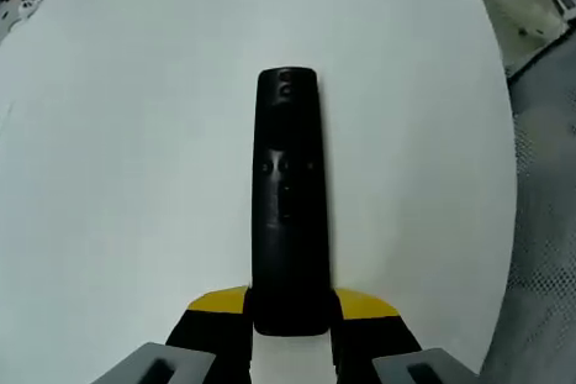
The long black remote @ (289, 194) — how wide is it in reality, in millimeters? 38 millimeters
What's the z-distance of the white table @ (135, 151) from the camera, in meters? 0.159 meters
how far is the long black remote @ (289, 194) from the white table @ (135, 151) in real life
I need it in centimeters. 11.9 centimeters
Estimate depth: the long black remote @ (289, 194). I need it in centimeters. 12.3 centimeters
